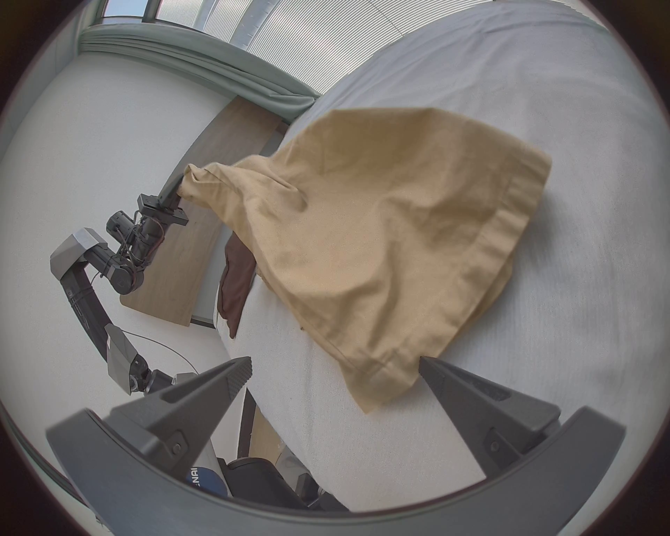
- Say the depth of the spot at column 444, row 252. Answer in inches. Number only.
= 3.9
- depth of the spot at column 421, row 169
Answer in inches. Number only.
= 4.2
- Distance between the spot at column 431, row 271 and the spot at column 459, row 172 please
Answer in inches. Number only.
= 2.4
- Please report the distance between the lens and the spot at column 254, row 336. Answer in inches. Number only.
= 12.9
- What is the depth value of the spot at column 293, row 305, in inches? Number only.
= 4.3
